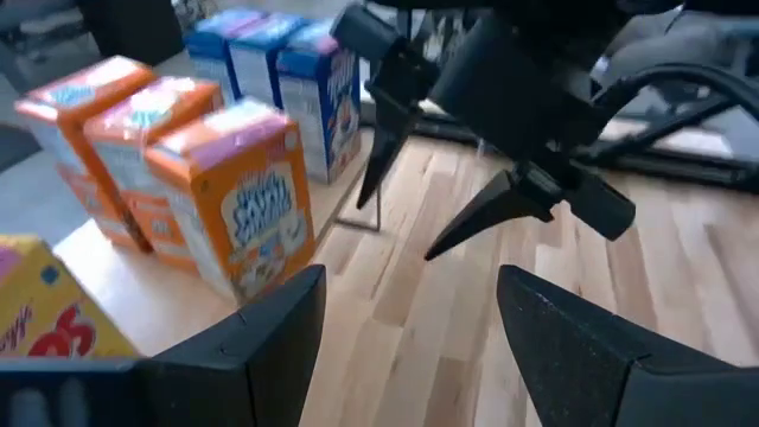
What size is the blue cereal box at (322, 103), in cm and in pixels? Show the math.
Real size ~ 13.5 cm
Endpoints: (312, 24), (333, 180)
Apparent size = sqrt((333 - 312)**2 + (180 - 24)**2) = 157 px
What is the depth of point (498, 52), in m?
0.134
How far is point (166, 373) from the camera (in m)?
0.041
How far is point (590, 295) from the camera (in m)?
0.451
